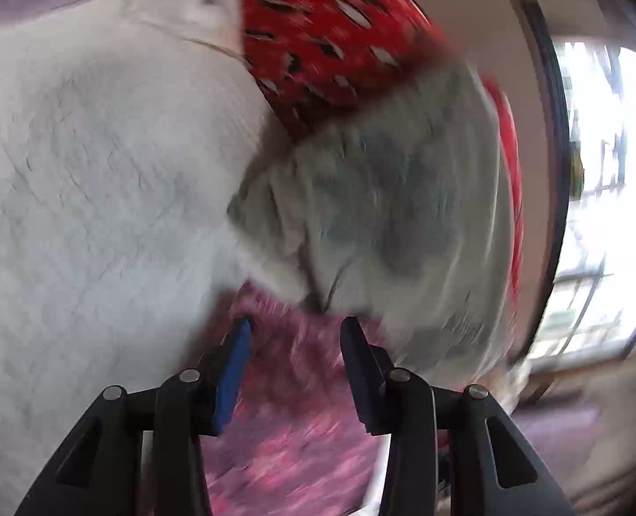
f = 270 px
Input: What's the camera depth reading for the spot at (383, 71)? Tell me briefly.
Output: The depth of the spot at (383, 71) is 22.6 centimetres.
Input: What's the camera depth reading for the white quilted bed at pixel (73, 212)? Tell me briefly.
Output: The depth of the white quilted bed at pixel (73, 212) is 9.5 centimetres.
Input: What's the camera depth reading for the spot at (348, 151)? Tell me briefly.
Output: The depth of the spot at (348, 151) is 19.5 centimetres.
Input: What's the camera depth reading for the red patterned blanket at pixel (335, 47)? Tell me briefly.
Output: The depth of the red patterned blanket at pixel (335, 47) is 21.9 centimetres.
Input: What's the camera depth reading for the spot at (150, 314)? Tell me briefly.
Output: The depth of the spot at (150, 314) is 13.2 centimetres.
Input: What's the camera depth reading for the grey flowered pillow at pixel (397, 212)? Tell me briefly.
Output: The depth of the grey flowered pillow at pixel (397, 212) is 21.8 centimetres.
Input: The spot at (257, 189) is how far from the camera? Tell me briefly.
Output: In this image, the depth of the spot at (257, 189) is roughly 19.4 centimetres.
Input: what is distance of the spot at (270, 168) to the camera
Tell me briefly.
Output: The spot at (270, 168) has a depth from the camera of 20.2 centimetres.
